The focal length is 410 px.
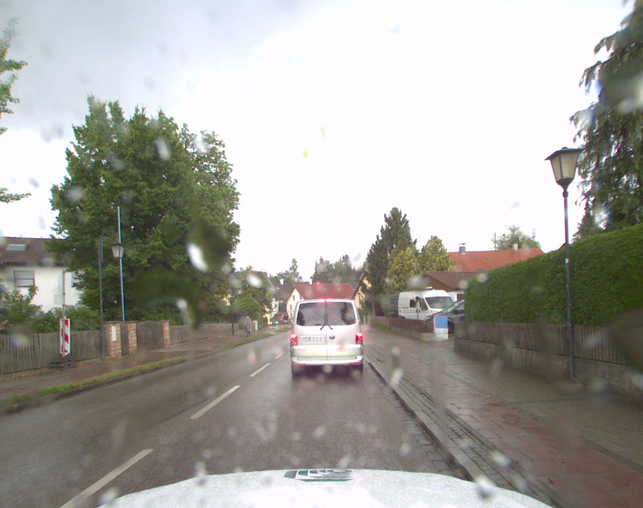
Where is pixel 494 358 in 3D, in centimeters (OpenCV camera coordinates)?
(463, 276, 1082)

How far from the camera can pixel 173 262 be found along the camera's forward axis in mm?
20913

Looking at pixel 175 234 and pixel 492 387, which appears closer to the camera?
pixel 492 387

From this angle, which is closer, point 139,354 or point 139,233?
point 139,354

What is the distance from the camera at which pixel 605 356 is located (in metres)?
6.58

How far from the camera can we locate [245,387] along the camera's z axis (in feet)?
28.7

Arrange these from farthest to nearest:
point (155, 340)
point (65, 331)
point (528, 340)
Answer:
point (155, 340)
point (65, 331)
point (528, 340)

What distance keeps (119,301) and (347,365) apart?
15.7m

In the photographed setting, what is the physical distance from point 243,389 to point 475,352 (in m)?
7.47

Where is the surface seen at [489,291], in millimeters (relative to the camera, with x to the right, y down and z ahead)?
(4621, 1067, 11447)

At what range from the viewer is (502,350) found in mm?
10419

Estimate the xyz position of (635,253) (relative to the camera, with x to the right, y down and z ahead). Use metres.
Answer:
(4.44, 0.01, 5.99)

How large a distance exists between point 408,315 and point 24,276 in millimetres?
31256

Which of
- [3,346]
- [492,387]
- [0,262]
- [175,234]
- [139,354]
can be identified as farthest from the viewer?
[0,262]

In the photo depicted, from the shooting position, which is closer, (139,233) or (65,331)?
(65,331)

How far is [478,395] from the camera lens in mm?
6572

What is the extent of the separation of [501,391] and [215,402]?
5.03 metres

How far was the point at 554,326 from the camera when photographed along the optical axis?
26.5 feet

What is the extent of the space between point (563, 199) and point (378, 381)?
202 inches

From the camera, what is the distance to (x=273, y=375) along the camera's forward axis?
9.45 metres

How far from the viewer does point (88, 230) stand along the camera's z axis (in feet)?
63.6

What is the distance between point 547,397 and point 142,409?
6.53m

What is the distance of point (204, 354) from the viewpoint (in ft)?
57.5
